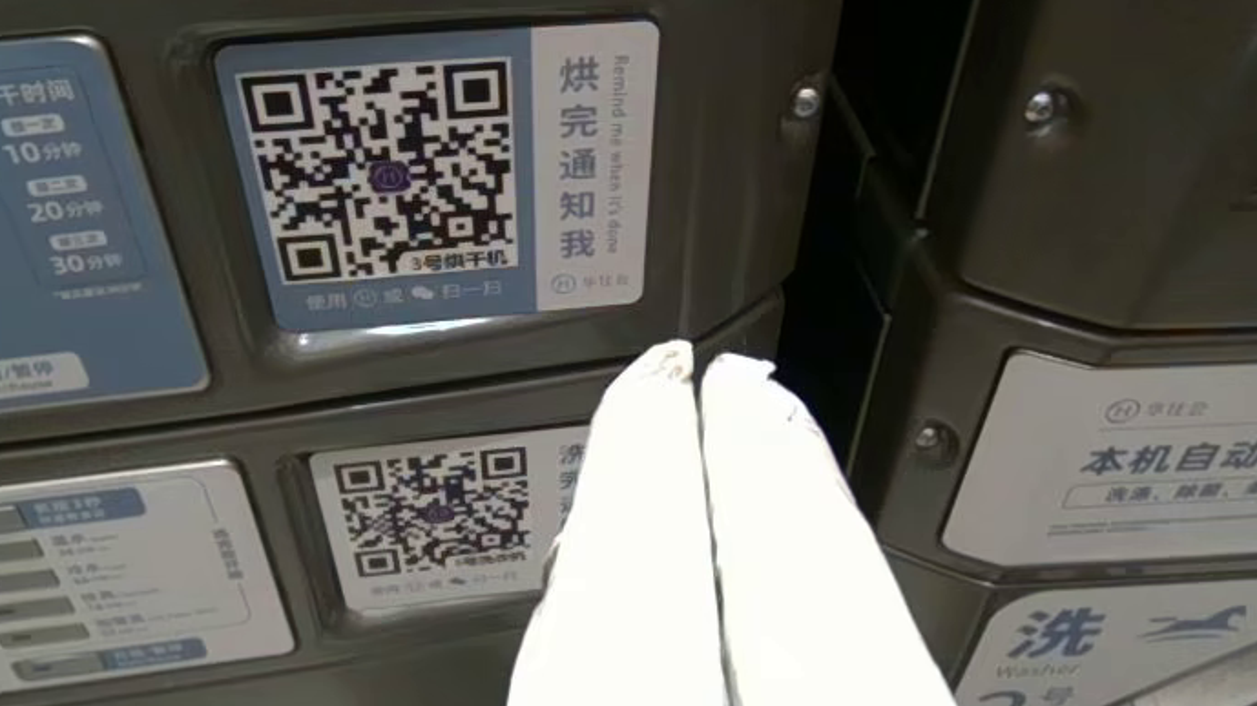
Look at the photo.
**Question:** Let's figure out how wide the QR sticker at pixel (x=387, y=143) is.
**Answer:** About 6.2 centimetres

